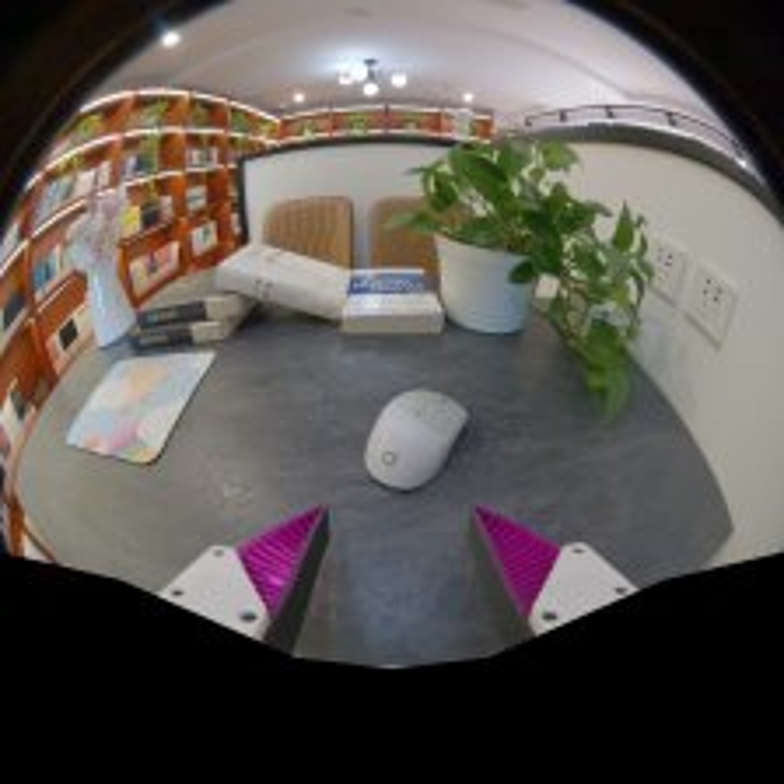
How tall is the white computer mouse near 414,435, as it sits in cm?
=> It stands 3.8 cm high.
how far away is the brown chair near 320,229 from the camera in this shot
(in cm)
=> The brown chair near 320,229 sits about 114.0 cm away.
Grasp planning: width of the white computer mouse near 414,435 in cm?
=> Probably around 6.1 cm.
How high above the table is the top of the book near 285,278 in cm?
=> Its top is 10.3 cm up.
